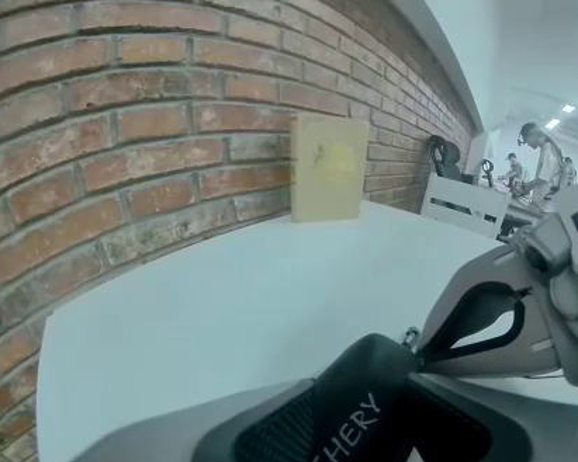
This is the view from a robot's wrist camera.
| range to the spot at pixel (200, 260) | 36.0 centimeters. |
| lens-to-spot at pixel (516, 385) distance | 9.0 centimeters. |
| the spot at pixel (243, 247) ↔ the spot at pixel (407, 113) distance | 89.2 centimeters. |
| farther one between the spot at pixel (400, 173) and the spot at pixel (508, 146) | The spot at pixel (508, 146). |
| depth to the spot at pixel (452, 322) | 11.5 centimeters. |
